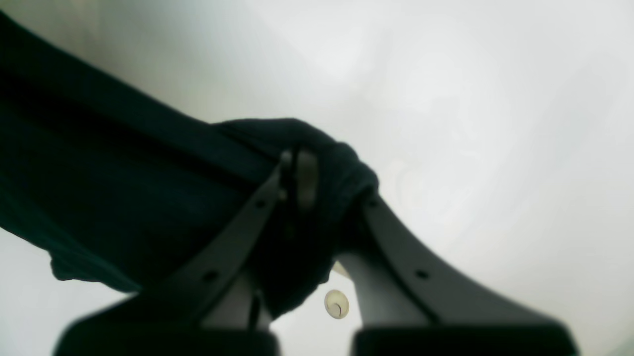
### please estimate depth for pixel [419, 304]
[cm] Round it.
Around 5 centimetres

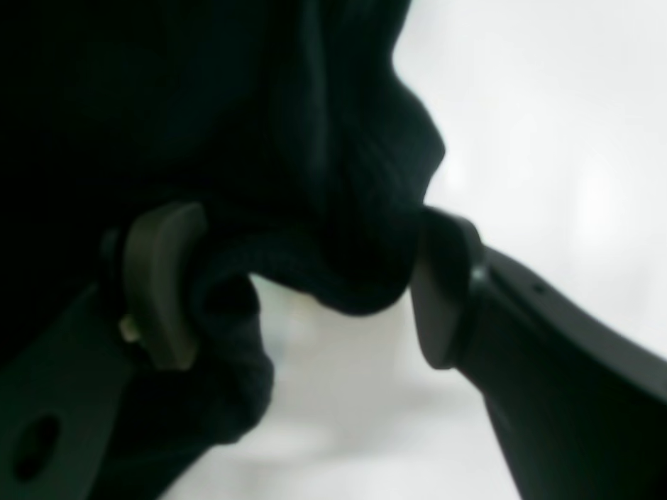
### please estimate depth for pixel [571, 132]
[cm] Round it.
Around 16 centimetres

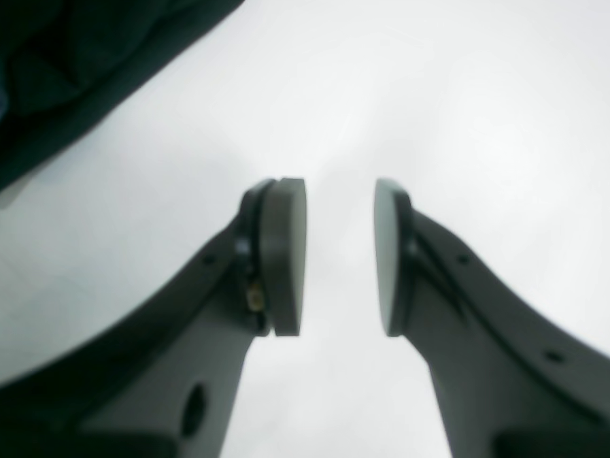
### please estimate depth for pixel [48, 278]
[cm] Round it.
Around 21 centimetres

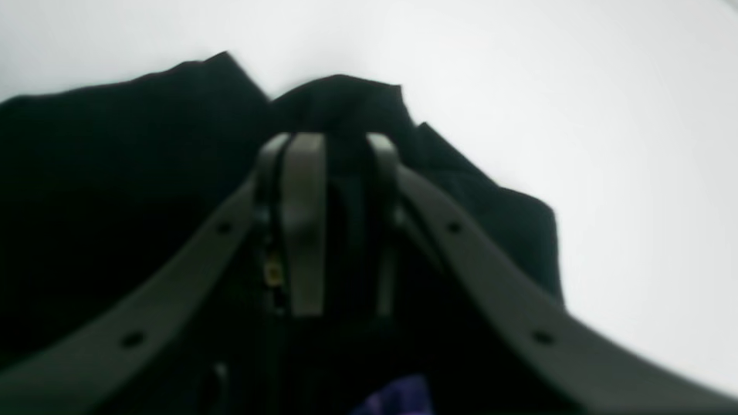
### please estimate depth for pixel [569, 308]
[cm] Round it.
Around 27 centimetres

